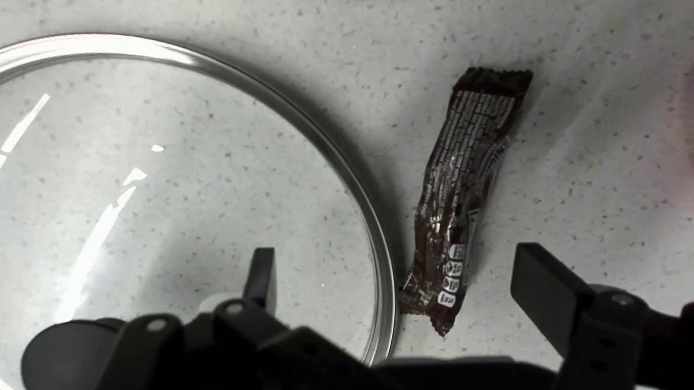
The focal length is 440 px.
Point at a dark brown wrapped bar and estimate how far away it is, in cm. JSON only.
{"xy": [462, 194], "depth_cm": 19.3}
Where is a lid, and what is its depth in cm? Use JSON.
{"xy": [132, 122], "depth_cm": 21.6}
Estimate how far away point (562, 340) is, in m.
0.125
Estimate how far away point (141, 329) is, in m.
0.105
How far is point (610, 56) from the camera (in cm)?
20.4
